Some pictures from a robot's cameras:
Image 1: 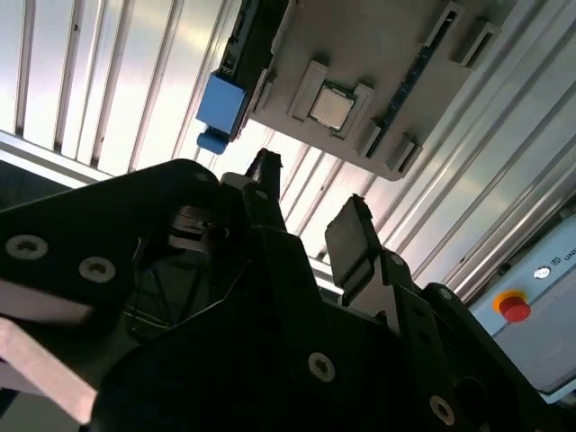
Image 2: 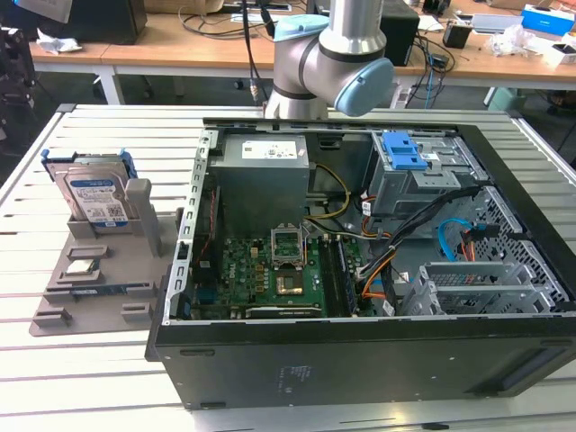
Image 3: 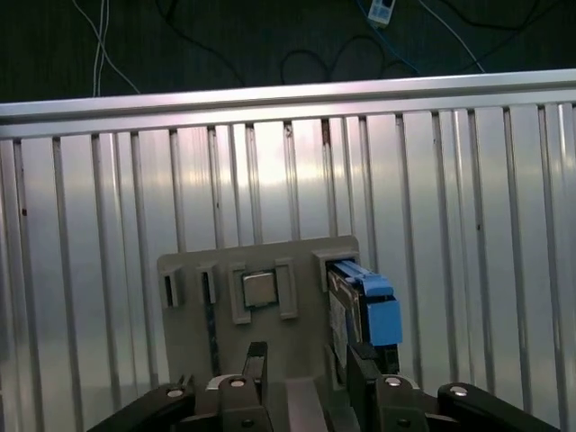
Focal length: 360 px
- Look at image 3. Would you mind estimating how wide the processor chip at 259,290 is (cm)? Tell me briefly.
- A gripper closing on the processor chip at 259,290 needs an opening of about 3.1 centimeters.
